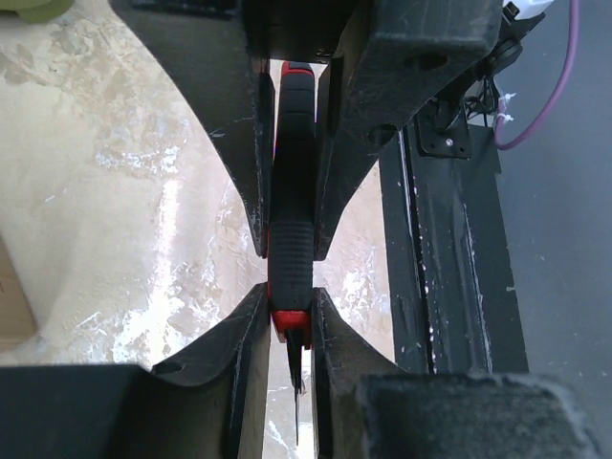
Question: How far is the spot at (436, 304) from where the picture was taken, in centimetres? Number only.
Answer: 39.3

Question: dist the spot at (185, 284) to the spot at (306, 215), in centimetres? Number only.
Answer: 23.8

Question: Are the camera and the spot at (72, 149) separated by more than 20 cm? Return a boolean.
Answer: true

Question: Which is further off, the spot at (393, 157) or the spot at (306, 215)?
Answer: spot at (393, 157)

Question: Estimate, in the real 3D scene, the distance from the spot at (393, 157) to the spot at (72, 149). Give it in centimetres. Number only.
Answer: 33.6

